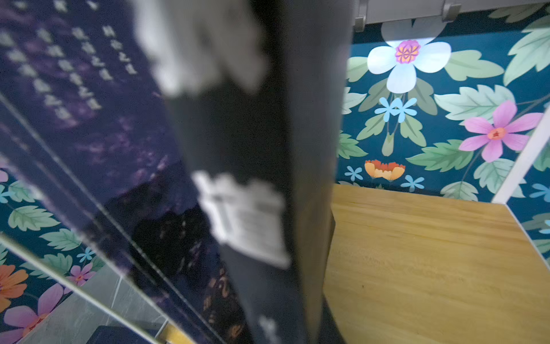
- How far off is point (x=504, y=242) from whoever took this picture?
- 17.7cm.
- Which one is more in the foreground, point (x=115, y=329) or point (x=408, y=264)?
- Point (x=408, y=264).
- Determine whether point (x=481, y=122) or point (x=442, y=270) is closer to the camera.
- Point (x=442, y=270).
- Estimate the real-world distance between point (x=115, y=329) and point (x=366, y=278).
- 43.7cm.
- Tell me how far into the scene point (x=366, y=278) sits, measured from the camera.
- 16.8cm.
